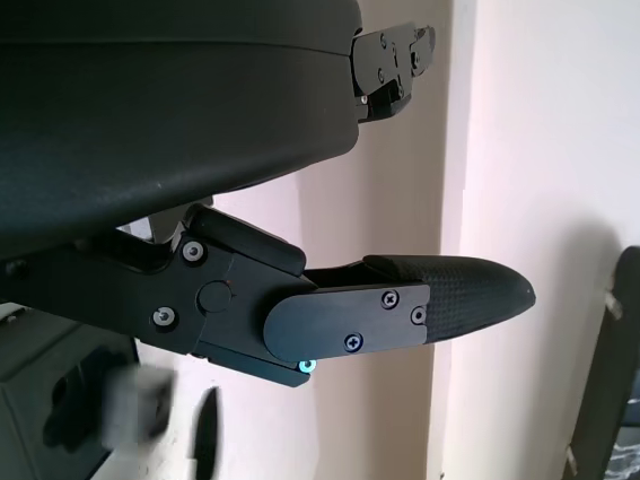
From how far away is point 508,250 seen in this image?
466mm

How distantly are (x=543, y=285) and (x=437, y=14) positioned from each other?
0.972 feet

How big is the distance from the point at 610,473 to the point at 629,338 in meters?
0.17

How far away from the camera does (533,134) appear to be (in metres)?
0.41

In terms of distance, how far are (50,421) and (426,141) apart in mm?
378

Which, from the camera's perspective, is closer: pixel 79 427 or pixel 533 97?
pixel 79 427

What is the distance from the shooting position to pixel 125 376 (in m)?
0.20

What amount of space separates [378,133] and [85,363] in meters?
0.34

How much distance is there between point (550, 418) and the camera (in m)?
0.55

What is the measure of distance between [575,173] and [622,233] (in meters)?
0.08

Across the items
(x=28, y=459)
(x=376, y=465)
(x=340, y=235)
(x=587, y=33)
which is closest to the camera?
(x=28, y=459)

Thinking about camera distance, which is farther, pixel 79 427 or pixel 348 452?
pixel 348 452

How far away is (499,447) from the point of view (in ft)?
1.92

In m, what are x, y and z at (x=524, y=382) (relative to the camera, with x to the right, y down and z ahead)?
(0.248, 0.173, 0.534)

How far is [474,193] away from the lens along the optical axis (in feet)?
1.47

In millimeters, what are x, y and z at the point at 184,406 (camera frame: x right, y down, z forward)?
(-93, 114, 302)

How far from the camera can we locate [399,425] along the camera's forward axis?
599 millimetres

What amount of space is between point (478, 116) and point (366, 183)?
12.6 centimetres

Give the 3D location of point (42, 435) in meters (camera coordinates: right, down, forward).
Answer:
(-0.103, 0.072, 0.161)

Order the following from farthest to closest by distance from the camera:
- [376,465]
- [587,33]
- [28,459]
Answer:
1. [376,465]
2. [587,33]
3. [28,459]

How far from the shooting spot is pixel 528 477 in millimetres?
596

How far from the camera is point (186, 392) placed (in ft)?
0.99
